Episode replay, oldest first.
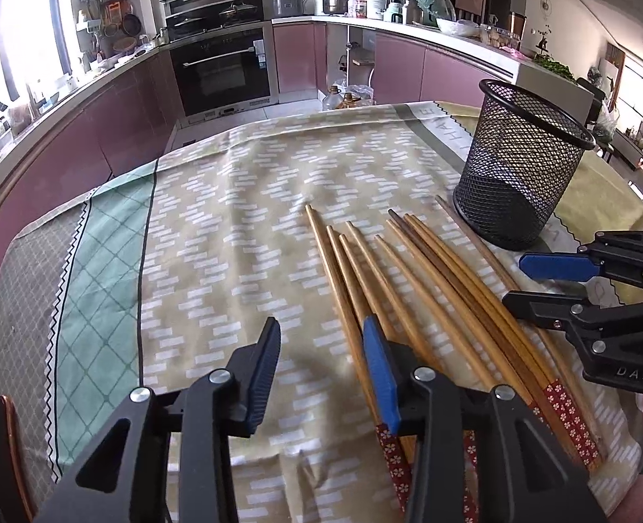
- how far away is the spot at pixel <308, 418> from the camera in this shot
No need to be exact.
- Roughly 110 millimeters.
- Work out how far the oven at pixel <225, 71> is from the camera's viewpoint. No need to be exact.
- Roughly 1722 millimeters.
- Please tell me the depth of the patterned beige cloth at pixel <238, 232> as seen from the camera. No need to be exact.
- Roughly 178 millimeters.
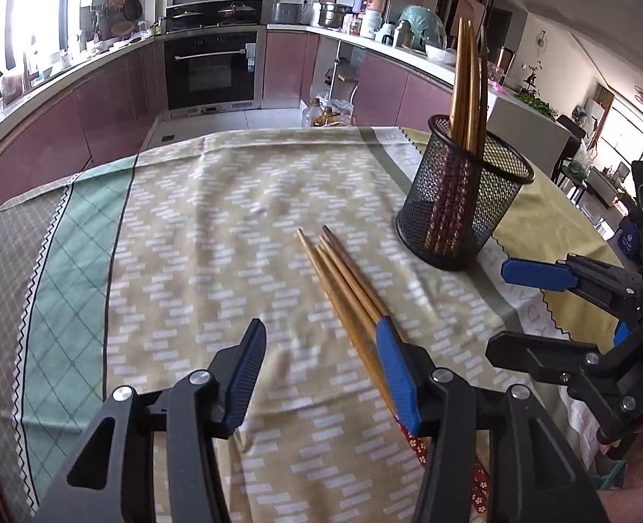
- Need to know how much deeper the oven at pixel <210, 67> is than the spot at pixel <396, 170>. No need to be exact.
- Roughly 1374 millimeters.
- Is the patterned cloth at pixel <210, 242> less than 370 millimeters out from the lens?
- Yes.
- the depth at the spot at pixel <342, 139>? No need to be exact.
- Roughly 314 millimeters.
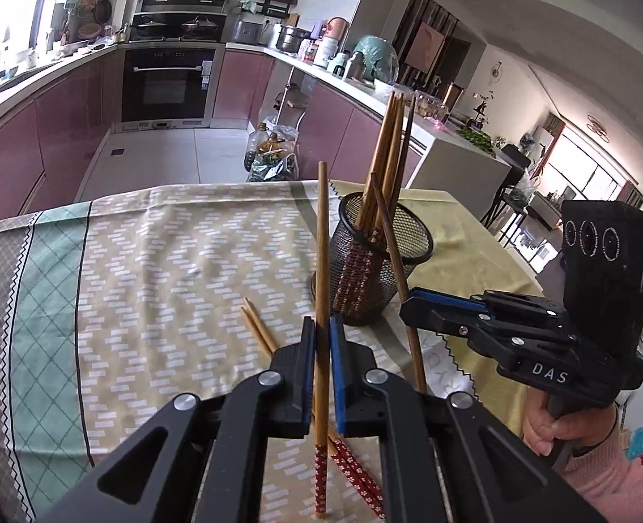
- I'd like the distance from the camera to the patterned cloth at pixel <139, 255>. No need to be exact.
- Roughly 229 millimeters.
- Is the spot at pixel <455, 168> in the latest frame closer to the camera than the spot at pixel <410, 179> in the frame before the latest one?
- No.
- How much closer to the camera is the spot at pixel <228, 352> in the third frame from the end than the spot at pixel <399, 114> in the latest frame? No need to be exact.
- 104 millimeters.
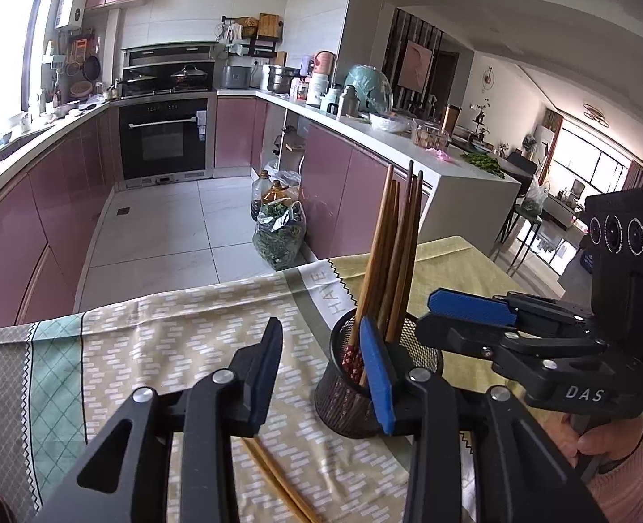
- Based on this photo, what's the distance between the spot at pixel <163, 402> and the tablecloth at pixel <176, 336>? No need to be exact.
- Roughly 230 millimeters.
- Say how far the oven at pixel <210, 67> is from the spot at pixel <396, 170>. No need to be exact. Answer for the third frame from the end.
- Roughly 2214 millimeters.
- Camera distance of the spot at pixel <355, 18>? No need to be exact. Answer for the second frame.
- Roughly 1271 millimeters.
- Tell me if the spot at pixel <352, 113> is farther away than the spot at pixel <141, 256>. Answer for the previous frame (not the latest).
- Yes.
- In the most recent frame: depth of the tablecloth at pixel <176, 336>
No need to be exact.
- Roughly 262 millimeters.
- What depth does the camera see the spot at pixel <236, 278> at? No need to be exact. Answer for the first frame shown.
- Roughly 158 millimeters.
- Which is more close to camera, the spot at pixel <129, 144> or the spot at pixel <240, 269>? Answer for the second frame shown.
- The spot at pixel <240, 269>.
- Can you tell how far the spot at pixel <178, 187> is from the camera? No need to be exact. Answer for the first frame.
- Roughly 216 millimeters.
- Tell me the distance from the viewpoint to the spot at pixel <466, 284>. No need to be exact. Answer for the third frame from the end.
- Roughly 201 millimeters.
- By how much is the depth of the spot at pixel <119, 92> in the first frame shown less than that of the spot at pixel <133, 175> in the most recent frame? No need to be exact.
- 964 millimeters.
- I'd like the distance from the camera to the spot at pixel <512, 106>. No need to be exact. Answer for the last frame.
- Roughly 3974 millimeters.
